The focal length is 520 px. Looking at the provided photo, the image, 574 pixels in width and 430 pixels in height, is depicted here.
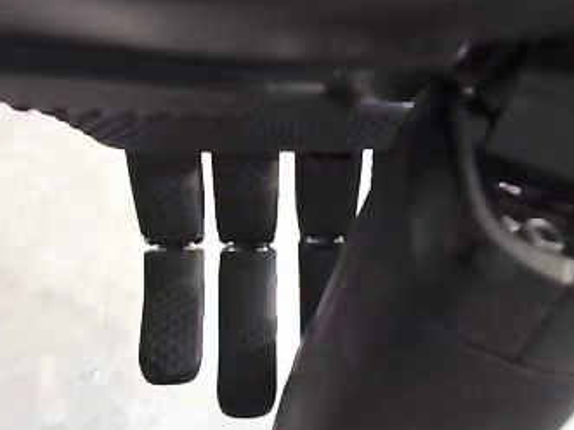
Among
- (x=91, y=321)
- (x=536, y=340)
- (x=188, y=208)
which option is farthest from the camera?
(x=91, y=321)

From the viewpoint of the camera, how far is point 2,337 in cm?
27.0

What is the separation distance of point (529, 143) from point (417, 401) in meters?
0.03

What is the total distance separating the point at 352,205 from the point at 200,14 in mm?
92

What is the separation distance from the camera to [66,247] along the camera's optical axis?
0.30 meters

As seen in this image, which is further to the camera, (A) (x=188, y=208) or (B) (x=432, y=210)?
(A) (x=188, y=208)

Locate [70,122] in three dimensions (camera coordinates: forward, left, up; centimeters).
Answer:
(8.5, 3.4, 1.4)

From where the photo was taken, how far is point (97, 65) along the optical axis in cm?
5.7

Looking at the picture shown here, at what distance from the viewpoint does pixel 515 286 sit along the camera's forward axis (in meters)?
0.05

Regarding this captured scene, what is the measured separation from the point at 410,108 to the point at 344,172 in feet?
0.24

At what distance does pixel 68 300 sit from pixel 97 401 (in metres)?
0.06

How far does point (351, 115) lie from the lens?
2.54 inches

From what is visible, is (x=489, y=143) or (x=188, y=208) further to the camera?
(x=188, y=208)

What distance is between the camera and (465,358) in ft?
0.17

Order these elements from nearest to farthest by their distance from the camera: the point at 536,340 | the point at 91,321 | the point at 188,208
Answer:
the point at 536,340 < the point at 188,208 < the point at 91,321

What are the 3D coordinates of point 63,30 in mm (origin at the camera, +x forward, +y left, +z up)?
(54, 21, 17)

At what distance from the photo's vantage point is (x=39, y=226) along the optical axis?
0.31 metres

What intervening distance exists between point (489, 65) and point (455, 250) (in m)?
0.02

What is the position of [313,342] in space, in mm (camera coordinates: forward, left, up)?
(68, -4, -17)

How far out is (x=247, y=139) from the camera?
84 mm

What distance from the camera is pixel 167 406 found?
0.25m
